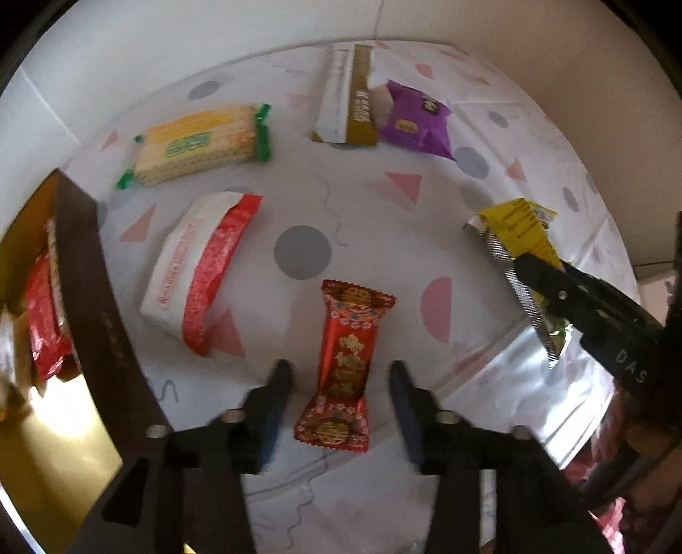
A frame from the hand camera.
Query: From the camera, how far is the purple packet, in metres? Roughly is fine. Just the number.
Result: 0.14
Query: How far off is the bag located at (x=518, y=228) from whoever took this picture, in metres? Roughly is fine. Just the number.
Result: 0.12
